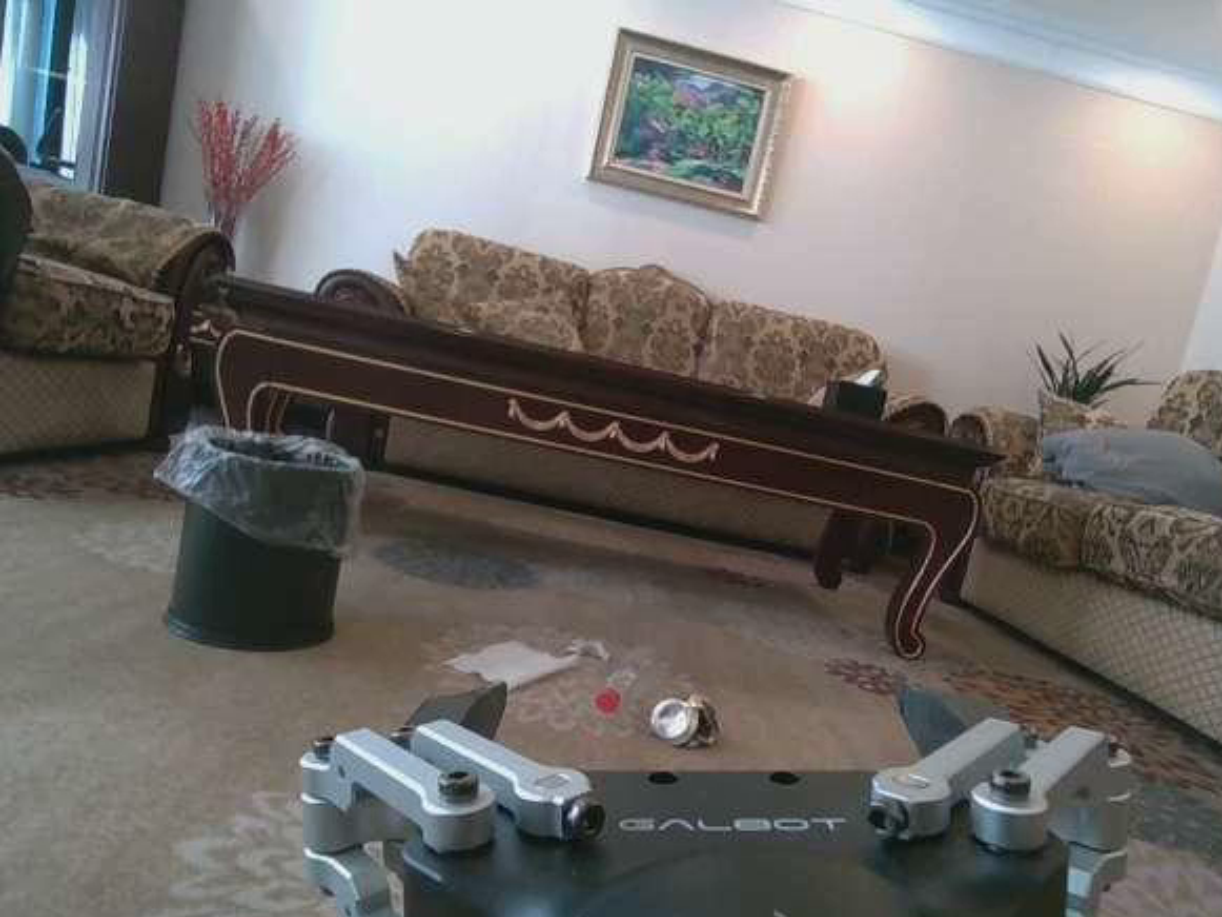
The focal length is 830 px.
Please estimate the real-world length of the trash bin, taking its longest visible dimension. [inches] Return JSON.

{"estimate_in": 12.3}

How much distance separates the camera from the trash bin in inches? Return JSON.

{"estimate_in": 42.6}

